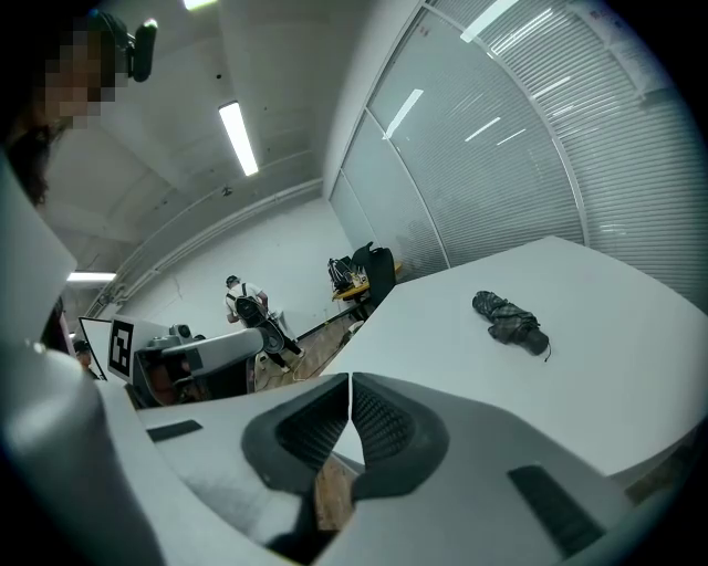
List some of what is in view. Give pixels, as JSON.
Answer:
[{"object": "backpack", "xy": [247, 305]}]

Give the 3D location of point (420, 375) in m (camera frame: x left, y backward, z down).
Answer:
(-0.154, -0.349, 0.205)

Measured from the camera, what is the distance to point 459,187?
0.959 m

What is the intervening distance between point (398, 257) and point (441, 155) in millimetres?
1289

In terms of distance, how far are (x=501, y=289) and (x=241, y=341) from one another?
0.667 m

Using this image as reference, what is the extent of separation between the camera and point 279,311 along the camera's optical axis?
3.083 meters

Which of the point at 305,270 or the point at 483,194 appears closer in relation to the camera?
the point at 483,194

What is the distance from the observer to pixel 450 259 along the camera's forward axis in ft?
4.496

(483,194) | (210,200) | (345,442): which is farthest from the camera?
(210,200)

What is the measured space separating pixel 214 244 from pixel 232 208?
841 millimetres

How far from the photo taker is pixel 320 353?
2.331 m

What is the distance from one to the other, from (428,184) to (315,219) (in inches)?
102.08

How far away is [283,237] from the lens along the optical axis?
313.8 centimetres

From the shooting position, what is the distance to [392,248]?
2125 millimetres

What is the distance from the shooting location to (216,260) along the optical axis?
279.7cm

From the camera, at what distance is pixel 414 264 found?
1886mm

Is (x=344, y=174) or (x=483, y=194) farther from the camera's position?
(x=344, y=174)

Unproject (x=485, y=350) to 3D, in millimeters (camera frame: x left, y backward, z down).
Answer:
(-288, -302, 141)
